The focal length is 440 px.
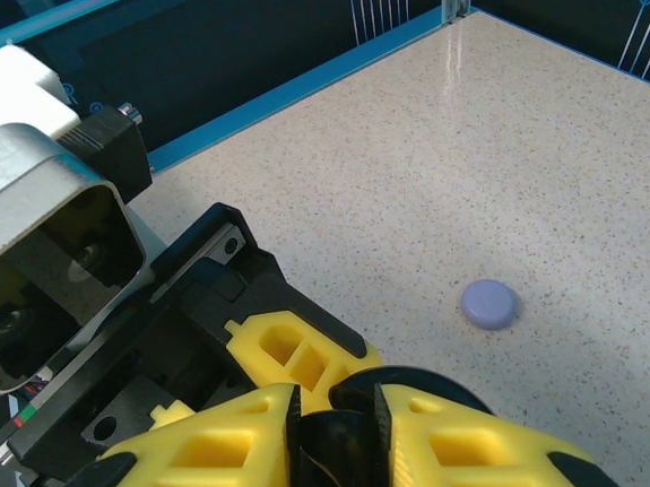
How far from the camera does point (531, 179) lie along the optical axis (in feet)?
1.687

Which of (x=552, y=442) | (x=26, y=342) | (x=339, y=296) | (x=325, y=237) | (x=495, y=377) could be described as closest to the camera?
(x=552, y=442)

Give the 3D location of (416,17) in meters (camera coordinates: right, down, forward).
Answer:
(0.169, -0.417, 0.808)

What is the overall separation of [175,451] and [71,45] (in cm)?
64.2

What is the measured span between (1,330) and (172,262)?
0.062 meters

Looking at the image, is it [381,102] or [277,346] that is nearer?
[277,346]

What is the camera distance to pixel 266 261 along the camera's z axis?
163 mm

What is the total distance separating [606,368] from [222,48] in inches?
24.91

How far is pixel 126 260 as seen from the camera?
100 millimetres

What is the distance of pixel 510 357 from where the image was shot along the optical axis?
0.393 metres

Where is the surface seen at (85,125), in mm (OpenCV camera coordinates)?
(-53, -26, 98)

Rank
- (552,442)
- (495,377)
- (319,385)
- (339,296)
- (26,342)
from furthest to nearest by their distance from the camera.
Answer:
(339,296)
(495,377)
(319,385)
(26,342)
(552,442)

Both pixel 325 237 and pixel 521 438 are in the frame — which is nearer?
pixel 521 438

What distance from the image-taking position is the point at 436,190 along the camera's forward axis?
53.0cm

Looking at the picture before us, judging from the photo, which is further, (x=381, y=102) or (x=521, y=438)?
(x=381, y=102)

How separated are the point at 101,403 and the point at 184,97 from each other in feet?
2.090

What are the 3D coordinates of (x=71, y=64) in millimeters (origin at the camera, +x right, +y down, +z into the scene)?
(-328, -231, 572)

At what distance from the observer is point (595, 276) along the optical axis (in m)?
0.425

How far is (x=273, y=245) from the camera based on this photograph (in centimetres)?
52.3

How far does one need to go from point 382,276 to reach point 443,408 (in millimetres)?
395

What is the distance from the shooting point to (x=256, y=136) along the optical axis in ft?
2.158

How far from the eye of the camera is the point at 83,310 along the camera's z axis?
3.84 inches

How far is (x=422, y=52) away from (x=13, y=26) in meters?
0.564
